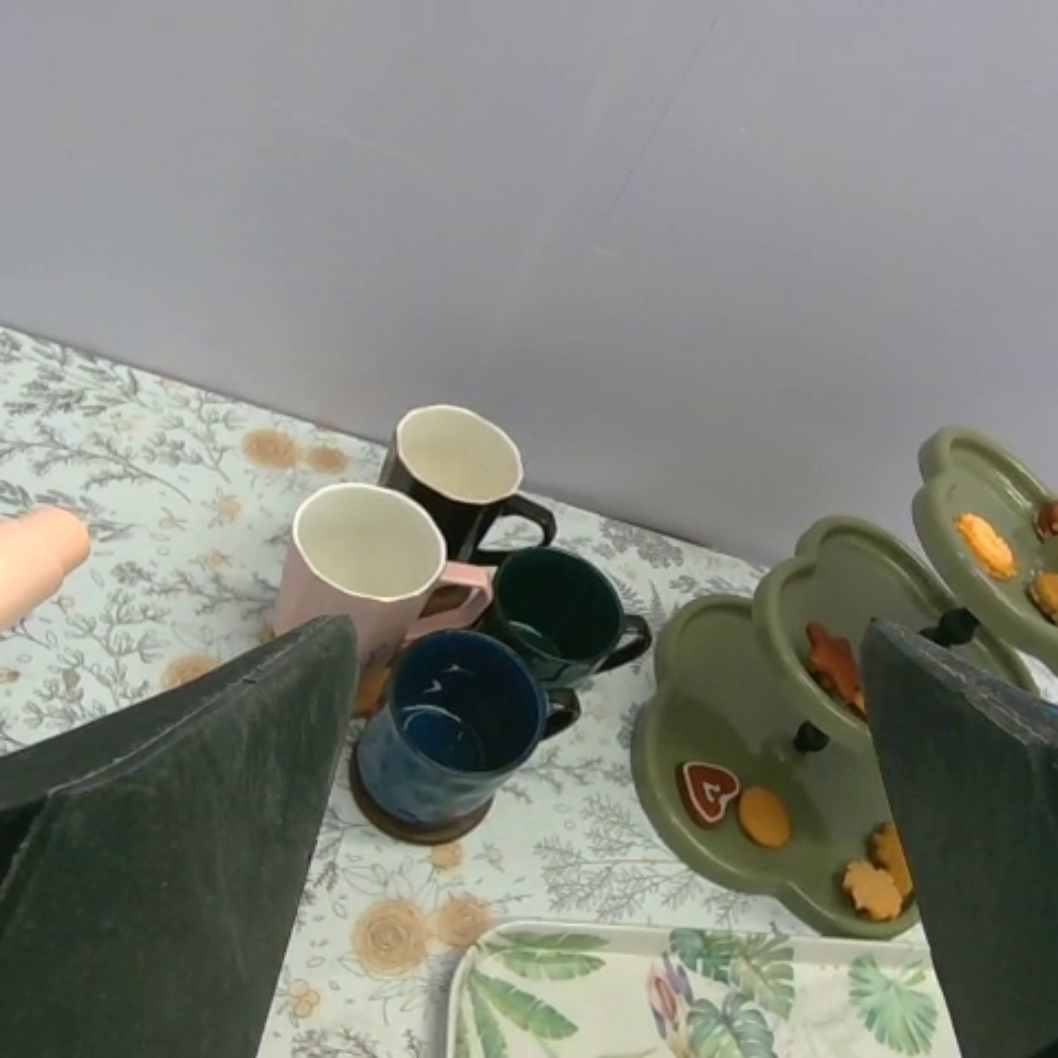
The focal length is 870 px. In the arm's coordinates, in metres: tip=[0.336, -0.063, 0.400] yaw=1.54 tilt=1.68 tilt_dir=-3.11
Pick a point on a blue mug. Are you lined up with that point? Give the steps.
Blue mug: pixel (466, 715)
Spot straight below the gripper: below the image
Gap right in the image ≈ 0.062 m
Gap up in the image ≈ 0.216 m
Image right, in the arm's axes = (cos(yaw), sin(yaw)) = (cos(1.54), sin(1.54)) = (0.031, 1.000)
Image up, in the arm's axes = (-sin(yaw), cos(yaw)) = (-1.000, 0.031)
Move = gap right * image right + gap up * image up = 0.062 * (0.031, 1.000) + 0.216 * (-1.000, 0.031) = (-0.214, 0.069) m
Goal = tip + move = (0.336, -0.063) + (-0.214, 0.069) = (0.122, 0.006) m
Distance to move = sqrt((-0.214)^2 + 0.069^2) = 0.225 m
Lined up (within 0.02 m)? 0.225 >= 0.02, so no
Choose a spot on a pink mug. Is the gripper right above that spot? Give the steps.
Pink mug: pixel (366, 563)
Spot straight below the gripper: below the image
Gap right in the image ≈ -0.024 m
Gap up in the image ≈ 0.263 m
Image right, in the arm's axes = (cos(yaw), sin(yaw)) = (cos(1.54), sin(1.54)) = (0.031, 1.000)
Image up, in the arm's axes = (-sin(yaw), cos(yaw)) = (-1.000, 0.031)
Move = gap right * image right + gap up * image up = -0.024 * (0.031, 1.000) + 0.263 * (-1.000, 0.031) = (-0.264, -0.016) m
Goal = tip + move = (0.336, -0.063) + (-0.264, -0.016) = (0.072, -0.079) m
Distance to move = sqrt((-0.264)^2 + (-0.016)^2) = 0.264 m
Lined up (within 0.02 m)? 0.264 >= 0.02, so no
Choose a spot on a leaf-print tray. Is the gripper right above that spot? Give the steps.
Leaf-print tray: pixel (543, 990)
Spot straight below the gripper: below the image
Gap right in the image ≈ 0.138 m
Gap up in the image ≈ 0.078 m
Image right, in the arm's axes = (cos(yaw), sin(yaw)) = (cos(1.54), sin(1.54)) = (0.031, 1.000)
Image up, in the arm's axes = (-sin(yaw), cos(yaw)) = (-1.000, 0.031)
Move = gap right * image right + gap up * image up = 0.138 * (0.031, 1.000) + 0.078 * (-1.000, 0.031) = (-0.074, 0.140) m
Goal = tip + move = (0.336, -0.063) + (-0.074, 0.140) = (0.262, 0.077) m
Distance to move = sqrt((-0.074)^2 + 0.140^2) = 0.158 m
Lined up (within 0.02 m)? 0.158 >= 0.02, so no
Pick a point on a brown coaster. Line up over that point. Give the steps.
Brown coaster: pixel (417, 836)
Spot straight below the gripper: below the image
Gap right in the image ≈ 0.053 m
Gap up in the image ≈ 0.147 m
Image right, in the arm's axes = (cos(yaw), sin(yaw)) = (cos(1.54), sin(1.54)) = (0.031, 1.000)
Image up, in the arm's axes = (-sin(yaw), cos(yaw)) = (-1.000, 0.031)
Move = gap right * image right + gap up * image up = 0.053 * (0.031, 1.000) + 0.147 * (-1.000, 0.031) = (-0.145, 0.058) m
Goal = tip + move = (0.336, -0.063) + (-0.145, 0.058) = (0.191, -0.005) m
Distance to move = sqrt((-0.145)^2 + 0.058^2) = 0.156 m
Lined up before the move (within 0.02 m)? 0.156 >= 0.02, so no
